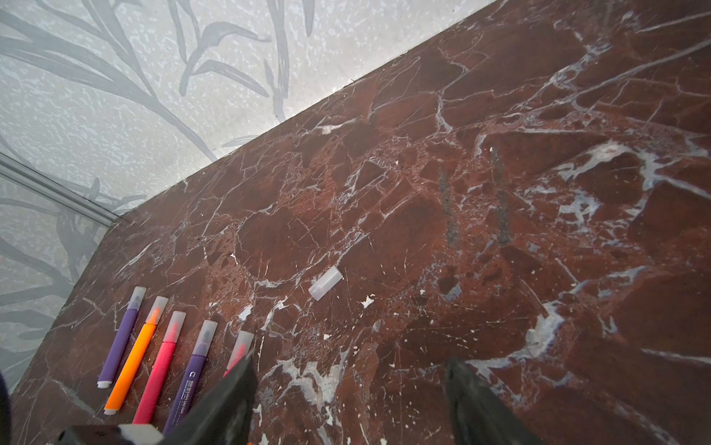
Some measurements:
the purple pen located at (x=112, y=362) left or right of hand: left
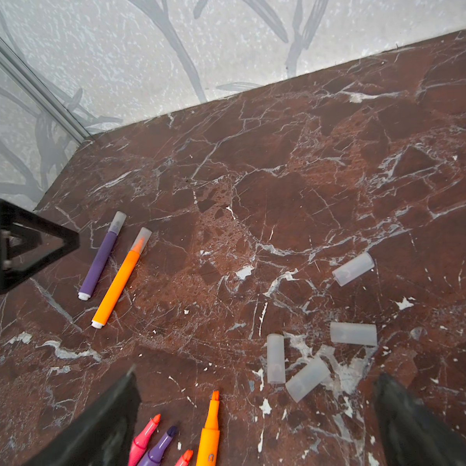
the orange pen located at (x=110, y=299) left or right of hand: left
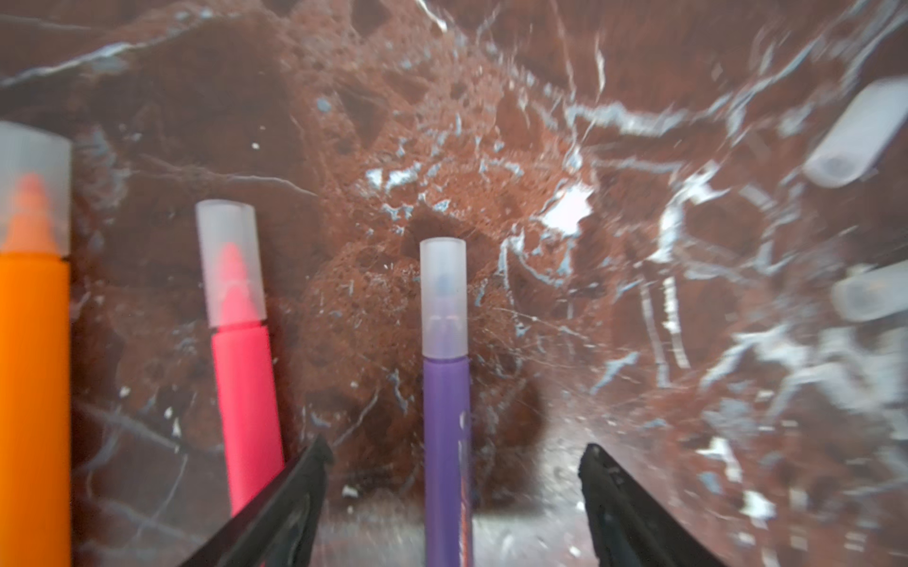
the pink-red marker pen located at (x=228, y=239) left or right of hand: left
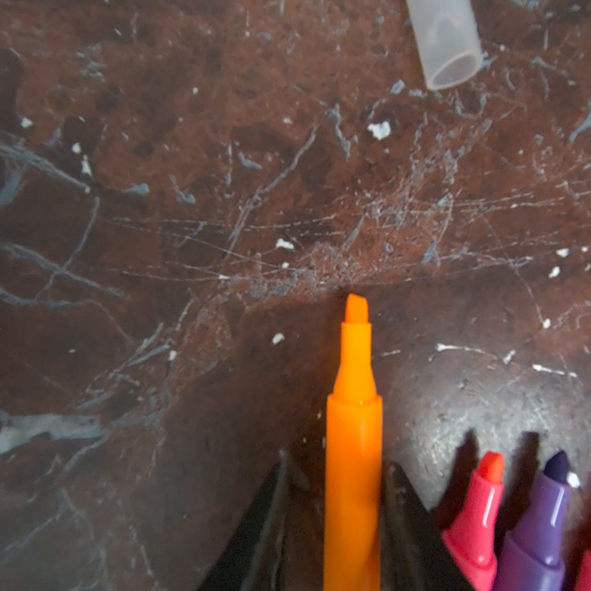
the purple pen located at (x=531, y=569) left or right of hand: right
